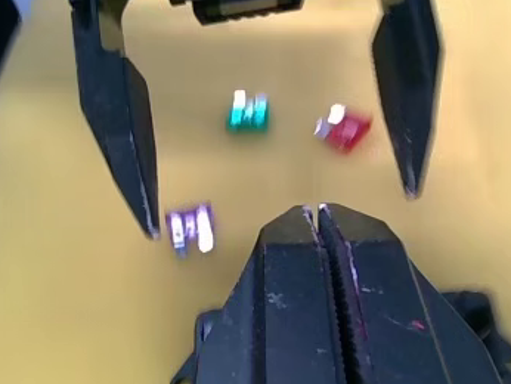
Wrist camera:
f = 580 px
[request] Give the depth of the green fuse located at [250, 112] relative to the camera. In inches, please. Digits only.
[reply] 10
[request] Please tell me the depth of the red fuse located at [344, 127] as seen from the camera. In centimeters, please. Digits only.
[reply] 25
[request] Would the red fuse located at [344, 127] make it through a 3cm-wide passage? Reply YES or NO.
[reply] YES
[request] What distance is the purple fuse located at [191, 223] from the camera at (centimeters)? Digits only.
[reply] 23
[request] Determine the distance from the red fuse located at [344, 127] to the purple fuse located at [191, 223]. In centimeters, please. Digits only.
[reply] 8
